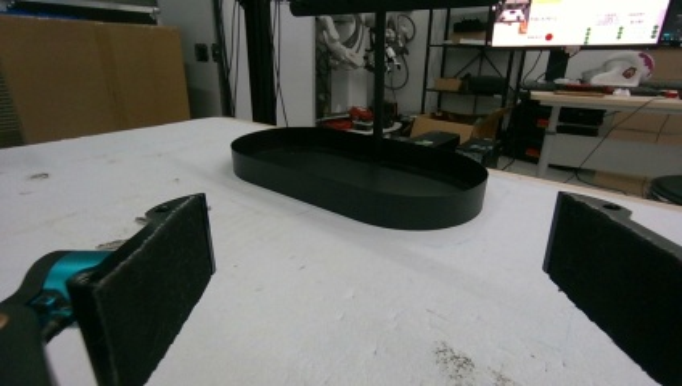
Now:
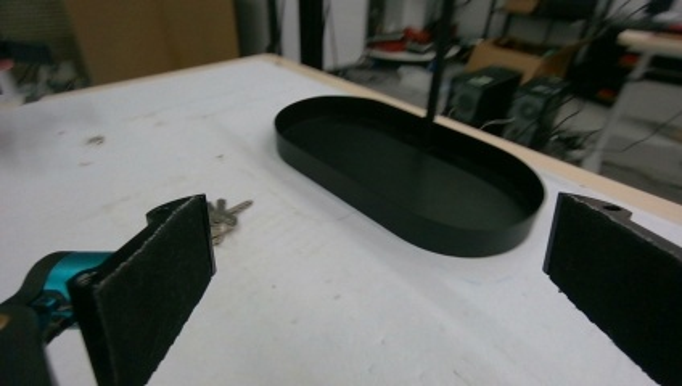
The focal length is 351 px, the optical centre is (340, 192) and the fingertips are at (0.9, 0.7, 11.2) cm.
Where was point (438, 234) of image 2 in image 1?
[398, 208]
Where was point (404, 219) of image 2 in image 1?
[363, 201]
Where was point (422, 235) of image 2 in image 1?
[382, 214]
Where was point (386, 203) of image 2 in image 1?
[345, 189]
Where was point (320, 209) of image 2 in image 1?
[281, 208]
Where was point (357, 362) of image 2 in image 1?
[329, 313]
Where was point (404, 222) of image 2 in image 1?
[365, 205]
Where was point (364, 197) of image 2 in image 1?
[323, 190]
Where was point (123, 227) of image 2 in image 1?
[67, 236]
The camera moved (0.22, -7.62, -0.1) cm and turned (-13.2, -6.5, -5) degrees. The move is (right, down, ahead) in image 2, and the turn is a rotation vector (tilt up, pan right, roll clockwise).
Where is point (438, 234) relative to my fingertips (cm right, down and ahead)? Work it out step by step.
Match in image 1: (398, 208)
Lens distortion: small
Without the rotation = (398, 208) rotated by (13.2, 6.5, 5) degrees = (443, 133)
Shift in y = 133 − 234 = -101 px
Pixels from centre = 133 − 192 = -59 px
Depth = (focal length × move down − pixels from centre × move ahead) ÷ shift = (351 × (-7.62) − (-59) × (-0.1)) ÷ (-101) = (-2674.62 − 5.9) ÷ (-101) = -2680.52 ÷ (-101) = 26.5 cm
Right of the camera = (x − centre x) × depth ÷ focal length = (438 − 340) × 26.5 ÷ 351 = 7.4 cm
Down from the camera = (y − centre y) × depth ÷ focal length = (234 − 192) × 26.5 ÷ 351 = 3.2 cm
Offset = (right, down, depth) − fingertips = (7.4, 3.2, 26.5) − (0.9, 0.7, 11.2) = (6.5, 2.5, 15.3) cm
Would the fingertips close on that exact spot? no
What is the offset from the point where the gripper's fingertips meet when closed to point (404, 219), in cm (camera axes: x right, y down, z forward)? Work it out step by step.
Match in image 1: (363, 201)
Lens distortion: small
Without the rotation = (363, 201) rotated by (13.2, 6.5, 5) degrees = (407, 123)
Shift in y = 123 − 219 = -96 px
Pixels from centre = 123 − 192 = -69 px
Depth = (focal length × move down − pixels from centre × move ahead) ÷ shift = (351 × (-7.62) − (-69) × (-0.1)) ÷ (-96) = (-2674.62 − 6.9) ÷ (-96) = -2681.52 ÷ (-96) = 27.9 cm
Right of the camera = (x − centre x) × depth ÷ focal length = (404 − 340) × 27.9 ÷ 351 = 5.1 cm
Down from the camera = (y − centre y) × depth ÷ focal length = (219 − 192) × 27.9 ÷ 351 = 2.1 cm
Offset = (right, down, depth) − fingertips = (5.1, 2.1, 27.9) − (0.9, 0.7, 11.2) = (4.2, 1.4, 16.7) cm
Would the fingertips close on that exact spot? no
